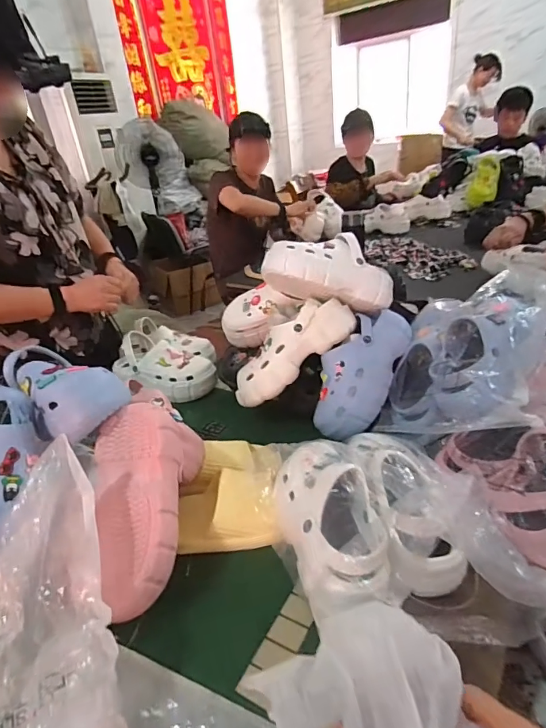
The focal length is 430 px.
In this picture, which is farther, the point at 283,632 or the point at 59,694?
the point at 283,632

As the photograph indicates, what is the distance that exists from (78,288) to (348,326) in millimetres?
578

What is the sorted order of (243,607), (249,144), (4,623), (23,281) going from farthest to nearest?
(249,144) → (23,281) → (243,607) → (4,623)

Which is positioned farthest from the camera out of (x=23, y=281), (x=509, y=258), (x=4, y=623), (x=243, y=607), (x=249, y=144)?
(x=249, y=144)

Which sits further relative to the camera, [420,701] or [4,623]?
[4,623]

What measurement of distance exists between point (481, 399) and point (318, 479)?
0.27 m

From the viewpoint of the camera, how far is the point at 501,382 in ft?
2.16

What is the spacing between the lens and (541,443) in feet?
1.83

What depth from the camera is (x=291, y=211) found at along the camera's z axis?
1.90 meters

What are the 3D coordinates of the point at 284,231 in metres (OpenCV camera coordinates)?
(0.058, -0.653, 2.107)

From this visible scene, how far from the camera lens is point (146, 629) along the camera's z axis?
514 millimetres

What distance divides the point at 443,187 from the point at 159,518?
7.995 feet

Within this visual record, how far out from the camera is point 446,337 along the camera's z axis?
73.7cm

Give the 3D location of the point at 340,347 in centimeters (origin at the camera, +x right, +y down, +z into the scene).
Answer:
(12.4, -3.1, 78.7)

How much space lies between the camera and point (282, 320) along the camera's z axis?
0.84 metres

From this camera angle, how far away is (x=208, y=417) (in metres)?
0.97

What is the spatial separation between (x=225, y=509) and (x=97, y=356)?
0.67 metres

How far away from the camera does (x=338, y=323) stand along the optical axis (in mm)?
798

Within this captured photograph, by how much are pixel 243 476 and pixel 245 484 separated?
0.01 m

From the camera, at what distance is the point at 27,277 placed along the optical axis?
3.017 feet

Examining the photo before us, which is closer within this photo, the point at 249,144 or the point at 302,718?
the point at 302,718

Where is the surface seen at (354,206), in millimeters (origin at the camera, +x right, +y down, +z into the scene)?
(471, -914, 2476)

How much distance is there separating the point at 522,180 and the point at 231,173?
5.308 ft
